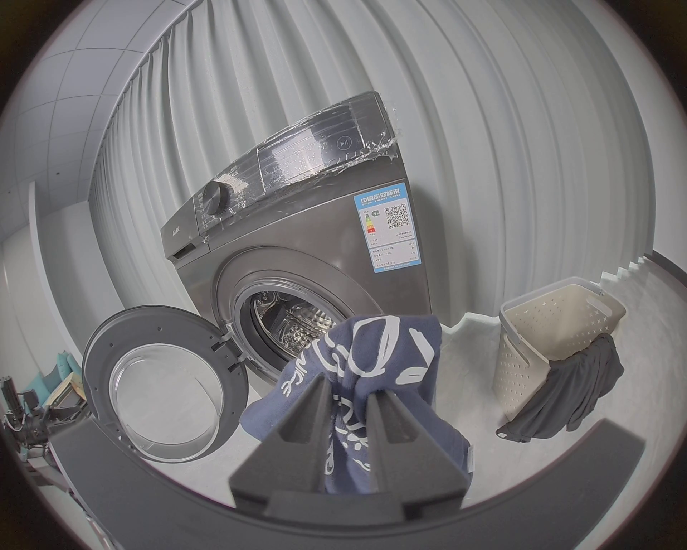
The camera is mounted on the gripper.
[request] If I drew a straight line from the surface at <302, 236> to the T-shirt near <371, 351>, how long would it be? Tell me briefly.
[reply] approx 22.8 cm
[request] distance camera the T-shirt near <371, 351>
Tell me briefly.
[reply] It's 7.6 cm away.
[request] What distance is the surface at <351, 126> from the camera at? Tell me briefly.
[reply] I'd estimate 19.1 cm.
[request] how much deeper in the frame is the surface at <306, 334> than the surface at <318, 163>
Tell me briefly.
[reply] Roughly 45.2 cm farther from the camera.
